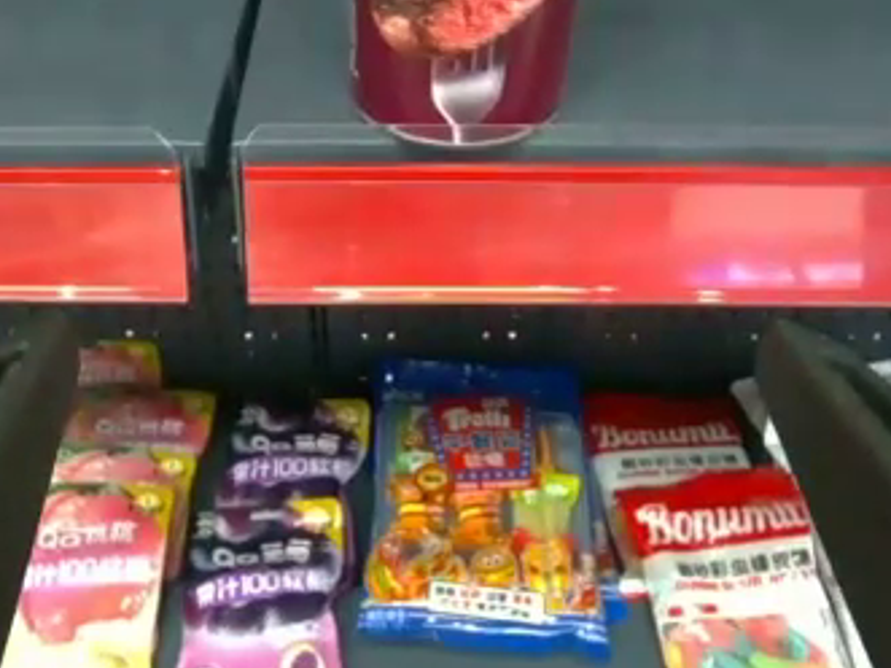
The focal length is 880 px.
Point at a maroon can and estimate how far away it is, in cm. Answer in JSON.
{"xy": [469, 9], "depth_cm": 23.0}
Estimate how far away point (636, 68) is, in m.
0.288
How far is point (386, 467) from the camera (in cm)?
66.1
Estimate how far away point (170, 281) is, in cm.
26.7
